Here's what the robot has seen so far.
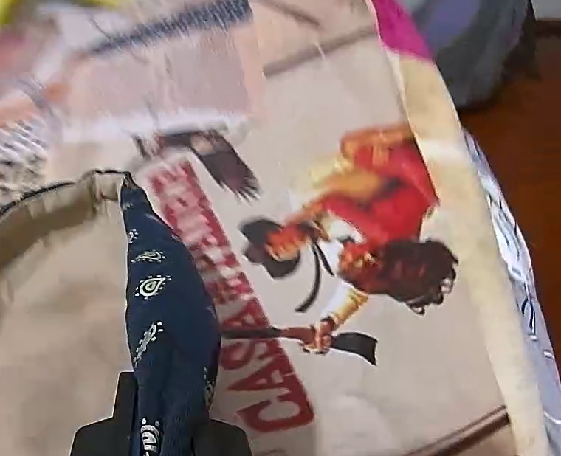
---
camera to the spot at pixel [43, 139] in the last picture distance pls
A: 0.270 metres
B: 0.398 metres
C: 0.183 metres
B
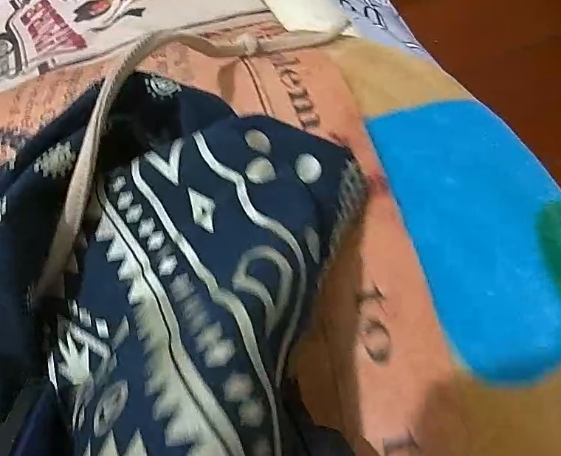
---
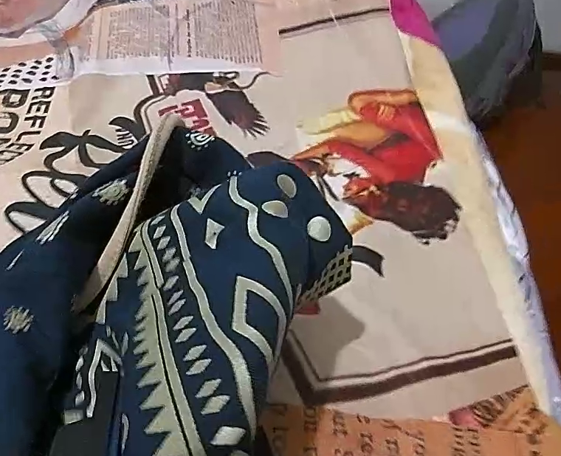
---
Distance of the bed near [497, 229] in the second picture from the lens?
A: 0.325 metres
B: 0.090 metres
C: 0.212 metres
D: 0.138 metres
D
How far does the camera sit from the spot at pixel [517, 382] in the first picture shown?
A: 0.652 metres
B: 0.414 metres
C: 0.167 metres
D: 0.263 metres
D
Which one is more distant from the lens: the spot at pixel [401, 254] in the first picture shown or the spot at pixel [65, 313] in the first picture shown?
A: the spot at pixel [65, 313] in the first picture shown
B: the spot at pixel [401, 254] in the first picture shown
B
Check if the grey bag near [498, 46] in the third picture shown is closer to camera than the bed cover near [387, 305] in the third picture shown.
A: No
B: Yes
A
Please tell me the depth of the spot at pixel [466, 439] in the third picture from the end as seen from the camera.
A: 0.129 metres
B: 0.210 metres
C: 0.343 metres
B
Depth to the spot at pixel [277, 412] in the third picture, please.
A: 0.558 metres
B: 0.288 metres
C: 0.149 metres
C
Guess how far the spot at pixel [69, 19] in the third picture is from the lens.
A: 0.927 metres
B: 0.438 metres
B
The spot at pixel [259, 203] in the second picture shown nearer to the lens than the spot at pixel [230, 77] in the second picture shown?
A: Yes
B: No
A
